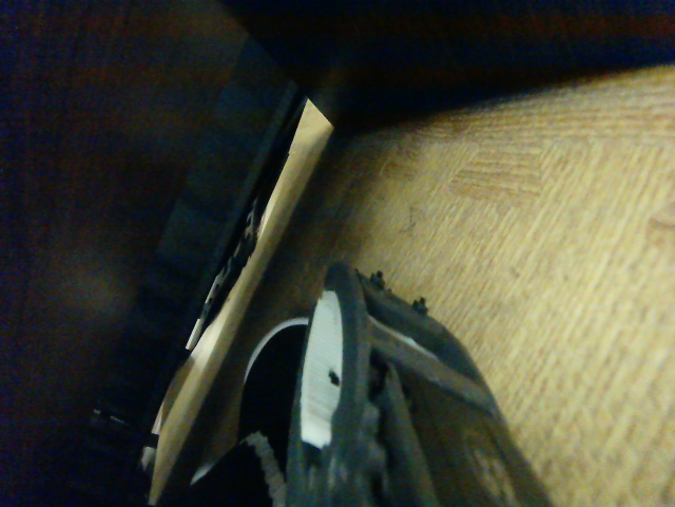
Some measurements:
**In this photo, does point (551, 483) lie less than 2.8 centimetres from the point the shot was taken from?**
no

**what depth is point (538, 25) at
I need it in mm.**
approximately 77 millimetres

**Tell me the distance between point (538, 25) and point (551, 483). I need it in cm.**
approximately 9.6 centimetres

